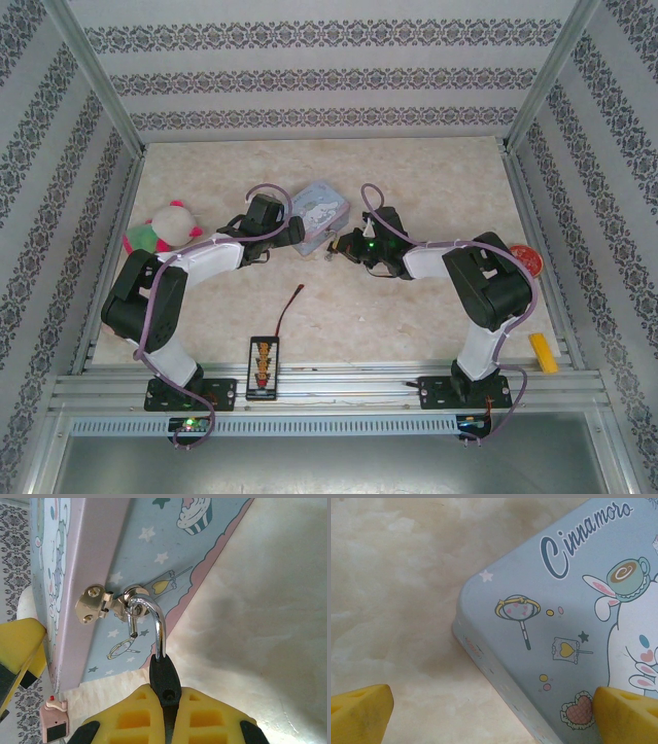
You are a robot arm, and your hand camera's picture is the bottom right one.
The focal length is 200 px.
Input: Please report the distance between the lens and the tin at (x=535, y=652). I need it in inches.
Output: 3.7 in
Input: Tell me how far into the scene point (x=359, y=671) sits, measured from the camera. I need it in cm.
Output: 13.6 cm
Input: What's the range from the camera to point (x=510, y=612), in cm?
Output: 9.4 cm
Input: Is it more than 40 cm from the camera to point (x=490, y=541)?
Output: No
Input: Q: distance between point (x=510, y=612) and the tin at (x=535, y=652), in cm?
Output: 2.2 cm
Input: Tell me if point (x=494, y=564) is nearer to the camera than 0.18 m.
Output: Yes
